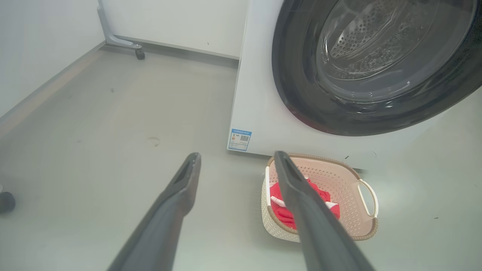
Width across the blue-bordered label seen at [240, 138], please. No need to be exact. 6 centimeters.
